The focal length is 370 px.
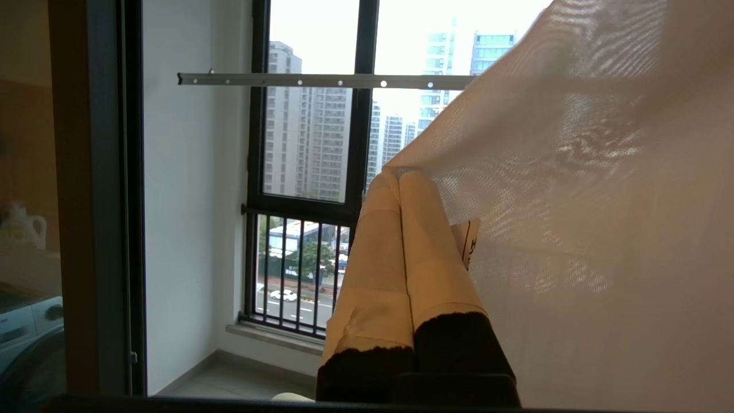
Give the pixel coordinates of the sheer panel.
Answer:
(573,172)

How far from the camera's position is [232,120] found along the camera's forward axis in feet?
7.40

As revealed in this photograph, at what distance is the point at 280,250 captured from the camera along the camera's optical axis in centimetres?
235.8

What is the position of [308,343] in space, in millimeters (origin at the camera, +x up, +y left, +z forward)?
(-839, 400, 2294)

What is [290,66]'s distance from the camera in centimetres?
216.4

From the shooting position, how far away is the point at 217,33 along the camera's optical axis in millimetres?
2126

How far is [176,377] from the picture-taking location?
7.476 ft

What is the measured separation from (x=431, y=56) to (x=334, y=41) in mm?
576

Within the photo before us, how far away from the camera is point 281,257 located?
2363mm

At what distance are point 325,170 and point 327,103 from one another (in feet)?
1.29

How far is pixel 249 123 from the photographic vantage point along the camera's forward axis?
229.2cm

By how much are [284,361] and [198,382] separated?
1.762 ft

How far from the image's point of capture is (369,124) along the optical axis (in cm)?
212.8

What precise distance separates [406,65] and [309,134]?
2.263 ft

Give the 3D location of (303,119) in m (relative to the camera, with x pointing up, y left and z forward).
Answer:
(0.546, 0.411, 2.203)
